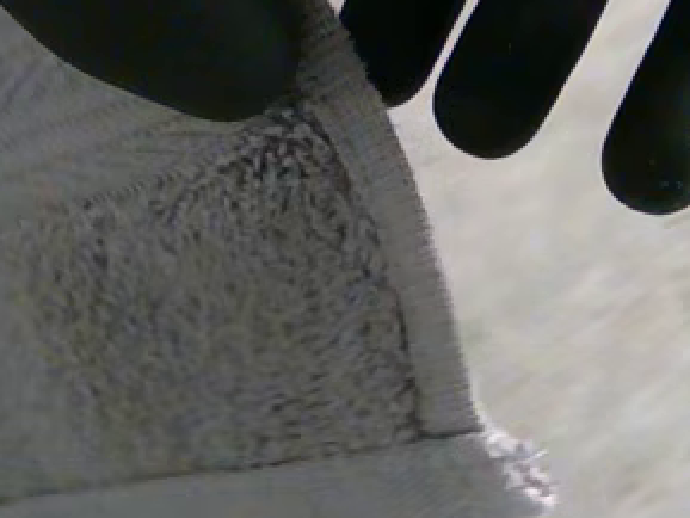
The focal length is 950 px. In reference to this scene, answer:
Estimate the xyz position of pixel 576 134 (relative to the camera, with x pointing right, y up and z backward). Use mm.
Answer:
(159, 85, -636)

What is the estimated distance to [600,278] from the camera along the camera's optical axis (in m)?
0.624

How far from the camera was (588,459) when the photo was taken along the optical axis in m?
0.598

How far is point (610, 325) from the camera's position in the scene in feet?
2.036

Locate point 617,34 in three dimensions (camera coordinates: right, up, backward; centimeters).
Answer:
(19.7, 16.2, -66.4)

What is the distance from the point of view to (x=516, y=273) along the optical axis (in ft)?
1.979

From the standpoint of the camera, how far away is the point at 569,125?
635 mm

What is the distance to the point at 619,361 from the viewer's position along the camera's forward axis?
2.030 feet

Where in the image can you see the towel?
[46, 337]

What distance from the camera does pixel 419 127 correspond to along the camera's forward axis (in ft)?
1.954

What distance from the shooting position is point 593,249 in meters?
0.626
